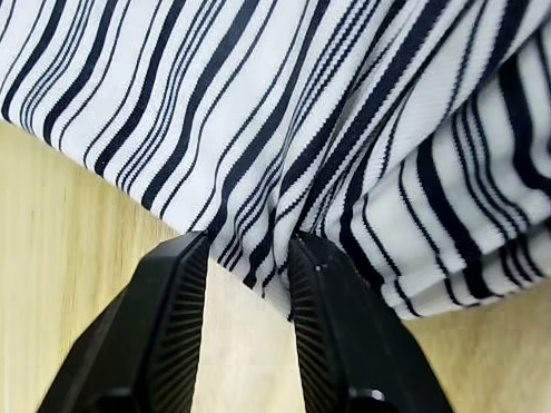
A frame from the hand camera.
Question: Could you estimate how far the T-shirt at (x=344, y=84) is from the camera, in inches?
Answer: 3.3 inches

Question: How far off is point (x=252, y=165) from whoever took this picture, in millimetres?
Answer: 99 millimetres

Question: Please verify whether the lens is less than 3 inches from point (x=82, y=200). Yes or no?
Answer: no

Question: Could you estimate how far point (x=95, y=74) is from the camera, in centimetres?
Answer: 11.4 centimetres

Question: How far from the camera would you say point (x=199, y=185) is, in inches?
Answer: 4.2 inches

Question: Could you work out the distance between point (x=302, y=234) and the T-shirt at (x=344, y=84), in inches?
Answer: 1.5 inches

